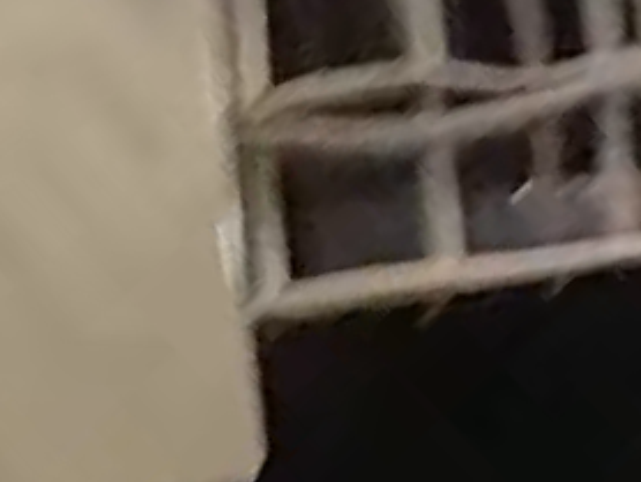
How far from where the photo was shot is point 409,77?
2.185 feet

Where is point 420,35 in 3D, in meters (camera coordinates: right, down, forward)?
(0.046, -0.093, 0.675)

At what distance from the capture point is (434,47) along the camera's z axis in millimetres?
671

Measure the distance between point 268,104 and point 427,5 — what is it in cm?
9.0

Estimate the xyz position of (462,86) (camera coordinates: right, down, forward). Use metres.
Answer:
(0.064, -0.069, 0.666)

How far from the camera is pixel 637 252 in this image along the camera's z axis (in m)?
0.634

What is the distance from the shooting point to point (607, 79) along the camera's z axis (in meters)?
0.668

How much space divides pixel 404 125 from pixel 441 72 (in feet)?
0.100

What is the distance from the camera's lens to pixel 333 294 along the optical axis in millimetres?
642

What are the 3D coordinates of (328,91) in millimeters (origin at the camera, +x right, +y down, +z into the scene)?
(4, -67, 658)

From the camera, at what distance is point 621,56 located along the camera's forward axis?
0.666m

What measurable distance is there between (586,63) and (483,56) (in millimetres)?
47

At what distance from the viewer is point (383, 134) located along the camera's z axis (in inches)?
25.91

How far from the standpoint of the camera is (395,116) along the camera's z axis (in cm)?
66.0

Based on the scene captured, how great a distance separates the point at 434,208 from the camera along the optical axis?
25.88 inches
